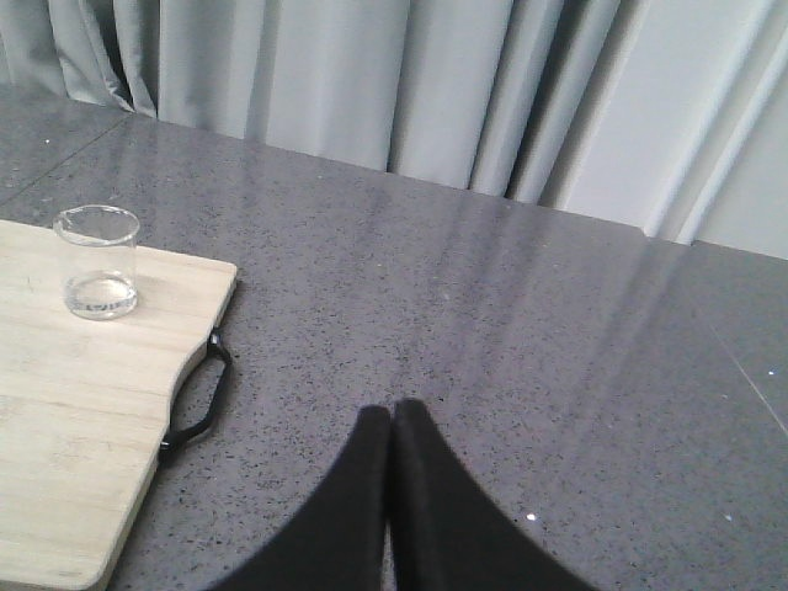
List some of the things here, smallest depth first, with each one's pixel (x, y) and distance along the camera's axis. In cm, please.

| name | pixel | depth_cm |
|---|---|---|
| wooden cutting board | [85, 405] | 33.1 |
| clear glass cup | [96, 248] | 36.8 |
| white curtain | [484, 96] | 73.0 |

